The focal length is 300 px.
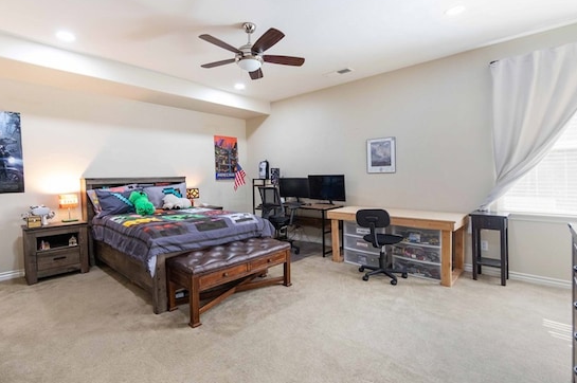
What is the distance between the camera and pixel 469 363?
1.97m

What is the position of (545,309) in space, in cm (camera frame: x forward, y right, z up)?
(269, 233, -107)

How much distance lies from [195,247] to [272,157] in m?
3.42

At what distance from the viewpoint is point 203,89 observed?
494 cm

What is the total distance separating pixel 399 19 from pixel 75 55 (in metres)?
3.71

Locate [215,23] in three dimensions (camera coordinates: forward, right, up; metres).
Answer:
(2.95, -0.73, 1.67)

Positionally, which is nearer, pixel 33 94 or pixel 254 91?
pixel 33 94

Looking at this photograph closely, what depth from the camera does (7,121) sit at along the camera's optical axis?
12.3ft

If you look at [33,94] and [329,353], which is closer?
[329,353]

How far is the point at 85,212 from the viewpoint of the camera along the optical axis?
4.29 metres

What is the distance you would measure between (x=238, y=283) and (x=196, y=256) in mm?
646

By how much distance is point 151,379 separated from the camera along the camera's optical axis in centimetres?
187

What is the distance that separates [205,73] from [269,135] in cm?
208

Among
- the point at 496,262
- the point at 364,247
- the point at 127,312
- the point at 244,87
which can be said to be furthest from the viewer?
the point at 244,87

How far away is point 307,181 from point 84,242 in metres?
3.45

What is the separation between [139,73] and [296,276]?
11.5 ft

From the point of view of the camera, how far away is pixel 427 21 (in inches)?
118

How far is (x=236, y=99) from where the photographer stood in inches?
216

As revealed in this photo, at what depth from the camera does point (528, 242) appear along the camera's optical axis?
338 cm

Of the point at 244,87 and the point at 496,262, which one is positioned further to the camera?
the point at 244,87

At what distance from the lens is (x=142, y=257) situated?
9.43 ft

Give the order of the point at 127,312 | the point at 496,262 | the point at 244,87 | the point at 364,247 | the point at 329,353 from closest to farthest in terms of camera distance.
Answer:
the point at 329,353 < the point at 127,312 < the point at 496,262 < the point at 364,247 < the point at 244,87

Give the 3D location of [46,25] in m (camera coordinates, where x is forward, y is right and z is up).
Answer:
(2.92, -2.39, 1.63)
